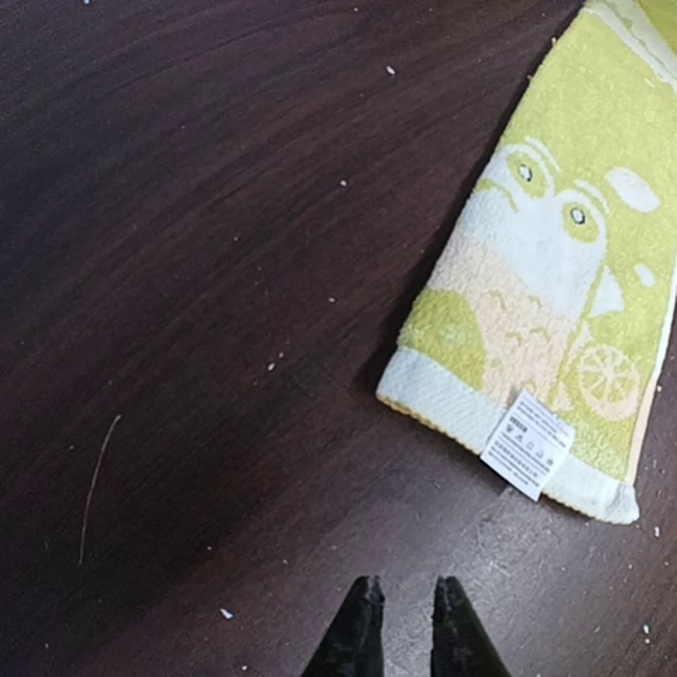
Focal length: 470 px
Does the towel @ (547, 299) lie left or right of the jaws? From what I can see, right.
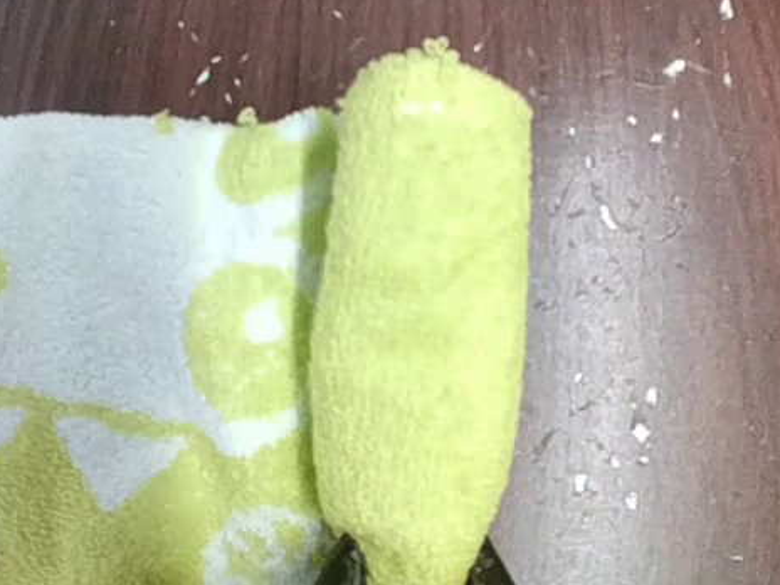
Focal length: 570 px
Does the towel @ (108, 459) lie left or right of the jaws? From what I can see, left.
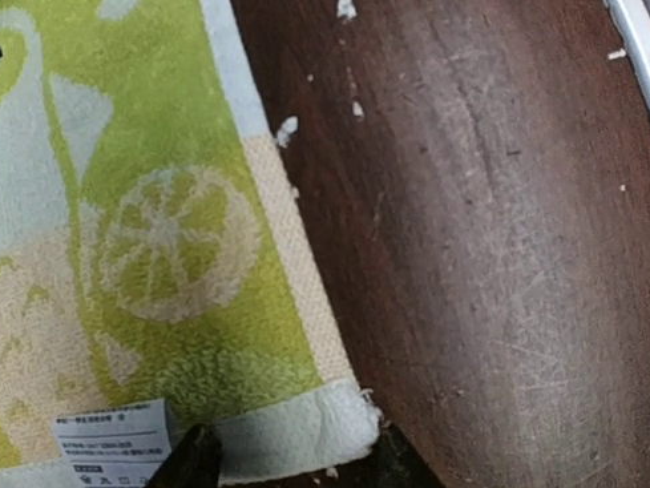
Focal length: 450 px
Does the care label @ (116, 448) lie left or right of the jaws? From what I can see, left.
